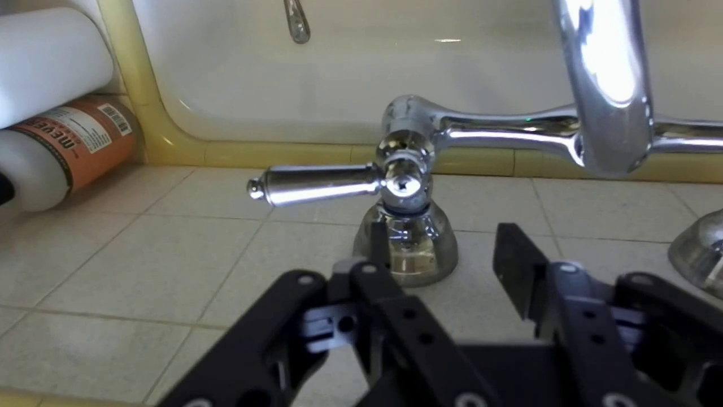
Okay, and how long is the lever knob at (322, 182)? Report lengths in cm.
approx. 6 centimetres
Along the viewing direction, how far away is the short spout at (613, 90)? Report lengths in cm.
approx. 16 centimetres
